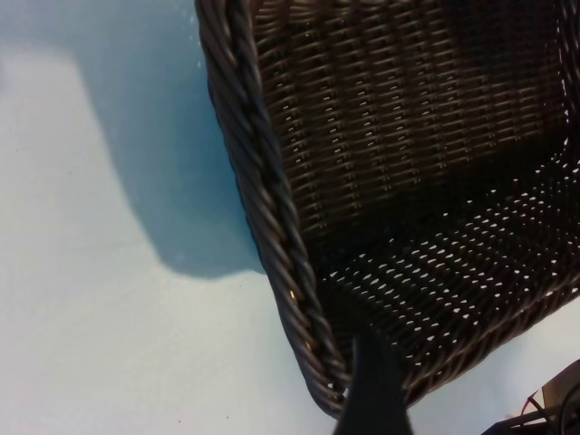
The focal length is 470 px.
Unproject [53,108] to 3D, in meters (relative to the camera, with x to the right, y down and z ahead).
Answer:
(-0.089, -0.036, 0.174)

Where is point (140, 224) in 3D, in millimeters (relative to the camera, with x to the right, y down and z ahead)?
(-66, 8, 201)

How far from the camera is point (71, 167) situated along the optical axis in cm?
18.2

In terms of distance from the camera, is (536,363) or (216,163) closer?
(216,163)

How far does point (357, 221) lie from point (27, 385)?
0.541 ft

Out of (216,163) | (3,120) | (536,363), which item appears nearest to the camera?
(3,120)

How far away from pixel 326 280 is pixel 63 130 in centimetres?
13.7

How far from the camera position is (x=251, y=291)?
238 millimetres

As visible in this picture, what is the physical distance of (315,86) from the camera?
220mm

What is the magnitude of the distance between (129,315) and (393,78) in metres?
0.171

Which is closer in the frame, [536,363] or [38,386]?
[38,386]

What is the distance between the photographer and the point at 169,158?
0.200 metres

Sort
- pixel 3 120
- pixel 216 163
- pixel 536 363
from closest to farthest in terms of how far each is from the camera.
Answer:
pixel 3 120, pixel 216 163, pixel 536 363

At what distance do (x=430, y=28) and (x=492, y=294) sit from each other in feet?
0.446

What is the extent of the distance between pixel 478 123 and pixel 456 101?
2.1 centimetres

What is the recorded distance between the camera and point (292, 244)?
0.502ft

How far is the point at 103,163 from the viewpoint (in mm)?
187

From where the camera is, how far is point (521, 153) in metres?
0.287

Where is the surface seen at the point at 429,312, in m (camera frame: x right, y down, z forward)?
(0.059, 0.047, 0.208)

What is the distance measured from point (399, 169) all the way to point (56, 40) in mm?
169

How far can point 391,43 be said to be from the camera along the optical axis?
0.769 ft

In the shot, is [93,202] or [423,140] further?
[423,140]

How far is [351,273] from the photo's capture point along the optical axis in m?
0.238
